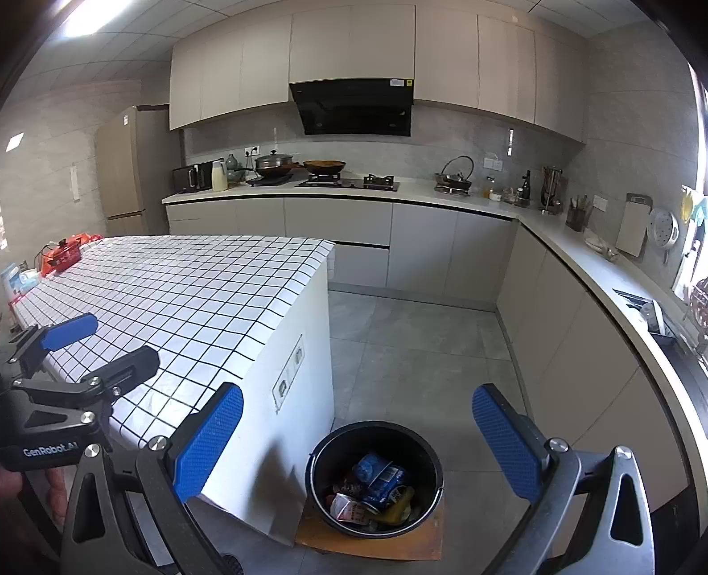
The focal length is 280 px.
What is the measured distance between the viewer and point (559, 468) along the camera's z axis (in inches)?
2.01

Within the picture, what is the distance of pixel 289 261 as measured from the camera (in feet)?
2.116

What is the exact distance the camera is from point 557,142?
1.566 meters

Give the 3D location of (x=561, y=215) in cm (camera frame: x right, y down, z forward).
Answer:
(168.2, -61.9, 171.2)

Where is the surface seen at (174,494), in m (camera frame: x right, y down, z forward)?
(-0.049, 0.054, 0.045)

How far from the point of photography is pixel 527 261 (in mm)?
1398

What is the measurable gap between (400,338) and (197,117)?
2462 mm

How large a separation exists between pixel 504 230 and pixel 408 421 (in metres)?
1.337

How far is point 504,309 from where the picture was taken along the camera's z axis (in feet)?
5.575

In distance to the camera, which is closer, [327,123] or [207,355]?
[207,355]

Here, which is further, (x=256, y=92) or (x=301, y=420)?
(x=256, y=92)

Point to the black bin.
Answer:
(319, 478)

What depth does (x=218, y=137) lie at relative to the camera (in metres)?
2.165

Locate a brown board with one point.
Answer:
(425, 545)

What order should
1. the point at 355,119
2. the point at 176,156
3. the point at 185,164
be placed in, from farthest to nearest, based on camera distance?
the point at 185,164
the point at 176,156
the point at 355,119

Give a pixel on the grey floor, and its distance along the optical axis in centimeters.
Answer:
(421, 345), 162.9 centimeters

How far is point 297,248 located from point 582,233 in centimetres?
186.9

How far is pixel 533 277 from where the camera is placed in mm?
1305

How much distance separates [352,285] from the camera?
2086 millimetres

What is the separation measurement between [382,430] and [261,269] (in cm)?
43.9
